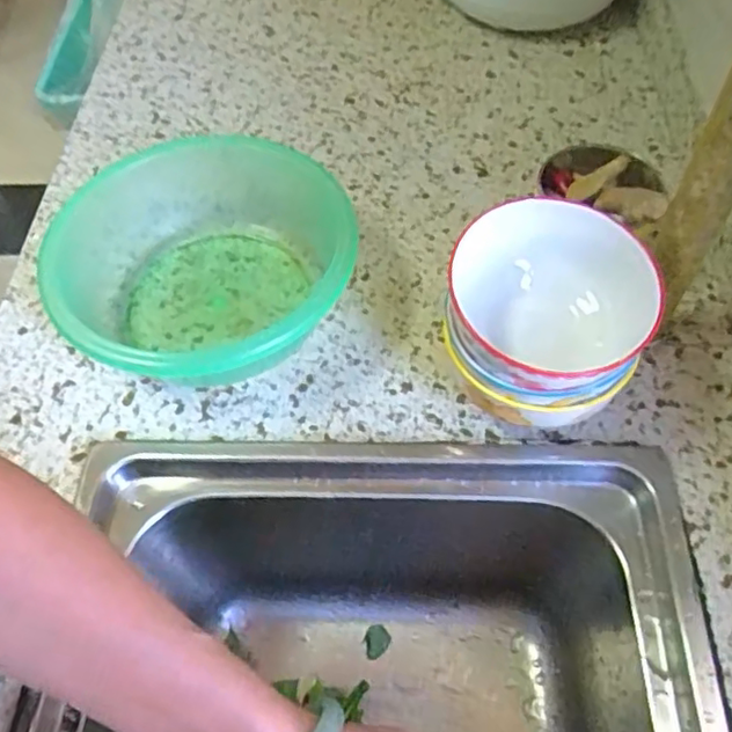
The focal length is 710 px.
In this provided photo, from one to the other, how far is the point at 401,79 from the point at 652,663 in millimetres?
583

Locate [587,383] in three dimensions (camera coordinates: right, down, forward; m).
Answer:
(0.130, 0.011, 0.415)

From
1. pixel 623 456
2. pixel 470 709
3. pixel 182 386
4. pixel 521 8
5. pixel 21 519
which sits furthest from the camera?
pixel 521 8

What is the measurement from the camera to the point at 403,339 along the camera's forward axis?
545 millimetres

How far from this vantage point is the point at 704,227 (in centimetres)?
42.4

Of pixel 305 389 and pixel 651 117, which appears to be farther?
pixel 651 117

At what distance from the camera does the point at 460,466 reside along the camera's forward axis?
0.48 m

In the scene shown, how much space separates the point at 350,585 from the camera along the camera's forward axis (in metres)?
0.62

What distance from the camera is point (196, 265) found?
1.966 ft

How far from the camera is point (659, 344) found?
534mm

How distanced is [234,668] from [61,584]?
0.09m

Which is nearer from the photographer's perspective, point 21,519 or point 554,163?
point 21,519

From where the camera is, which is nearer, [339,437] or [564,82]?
[339,437]

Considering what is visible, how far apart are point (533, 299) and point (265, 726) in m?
0.31

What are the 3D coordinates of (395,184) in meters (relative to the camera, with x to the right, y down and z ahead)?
(0.027, -0.166, 0.645)

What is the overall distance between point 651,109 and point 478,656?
0.54 meters

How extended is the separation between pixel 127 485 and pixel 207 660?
19.4cm

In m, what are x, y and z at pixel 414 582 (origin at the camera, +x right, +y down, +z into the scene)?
(0.042, 0.190, 0.622)

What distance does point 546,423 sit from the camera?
0.45 metres

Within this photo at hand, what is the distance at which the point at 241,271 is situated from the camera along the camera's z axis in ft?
1.94

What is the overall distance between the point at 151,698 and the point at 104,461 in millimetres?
216

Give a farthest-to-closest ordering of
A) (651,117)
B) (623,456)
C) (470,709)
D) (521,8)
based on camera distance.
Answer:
1. (521,8)
2. (651,117)
3. (470,709)
4. (623,456)

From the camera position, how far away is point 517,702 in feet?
1.92
